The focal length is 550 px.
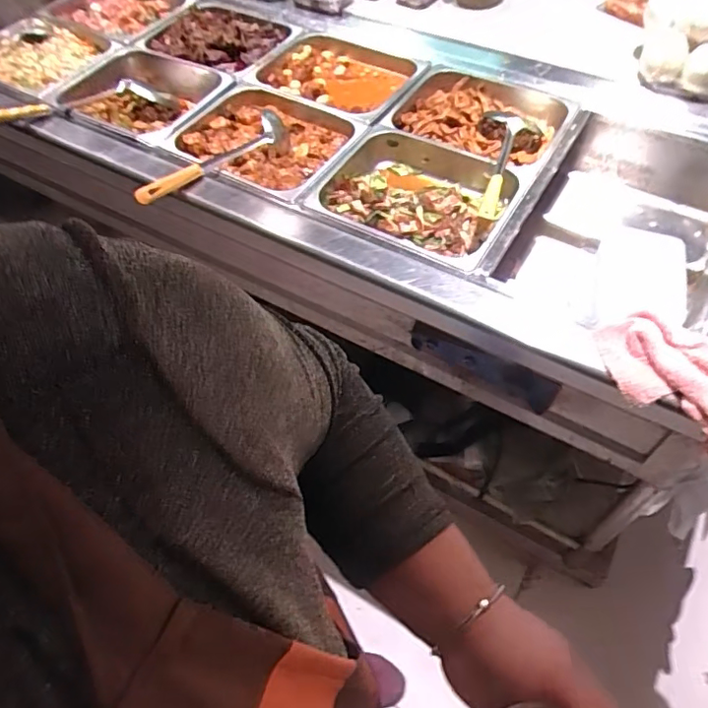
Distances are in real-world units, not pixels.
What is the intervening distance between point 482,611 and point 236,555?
0.230 meters

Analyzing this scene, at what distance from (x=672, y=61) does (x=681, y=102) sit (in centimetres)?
7.7

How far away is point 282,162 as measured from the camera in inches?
39.92

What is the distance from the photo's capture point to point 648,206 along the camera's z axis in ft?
3.559

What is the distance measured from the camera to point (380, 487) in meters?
0.392

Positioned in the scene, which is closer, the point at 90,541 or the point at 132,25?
the point at 90,541

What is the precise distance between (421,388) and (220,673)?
110.1 centimetres

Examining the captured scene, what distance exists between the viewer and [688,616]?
1.241 m

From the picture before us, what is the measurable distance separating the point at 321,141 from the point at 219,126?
19.5 centimetres

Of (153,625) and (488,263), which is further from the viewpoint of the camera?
(488,263)

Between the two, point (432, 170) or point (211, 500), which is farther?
point (432, 170)

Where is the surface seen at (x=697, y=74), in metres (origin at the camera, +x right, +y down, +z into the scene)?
(0.626, -0.509, 0.963)

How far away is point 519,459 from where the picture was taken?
1.163 metres

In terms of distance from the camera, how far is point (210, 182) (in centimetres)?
92.3

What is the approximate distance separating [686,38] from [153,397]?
1.153m

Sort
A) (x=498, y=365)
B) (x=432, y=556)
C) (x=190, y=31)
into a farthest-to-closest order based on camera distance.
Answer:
(x=190, y=31) → (x=498, y=365) → (x=432, y=556)

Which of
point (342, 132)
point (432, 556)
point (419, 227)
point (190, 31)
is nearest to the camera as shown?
point (432, 556)

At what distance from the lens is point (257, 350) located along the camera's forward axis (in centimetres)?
25.0

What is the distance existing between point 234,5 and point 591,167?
85.7 centimetres

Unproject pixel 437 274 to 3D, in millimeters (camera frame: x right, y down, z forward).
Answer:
(123, -117, 797)

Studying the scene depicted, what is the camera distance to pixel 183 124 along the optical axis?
104.4 centimetres

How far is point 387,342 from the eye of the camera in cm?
95.7

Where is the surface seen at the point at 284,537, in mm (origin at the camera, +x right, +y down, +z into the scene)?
(-29, 76, 235)
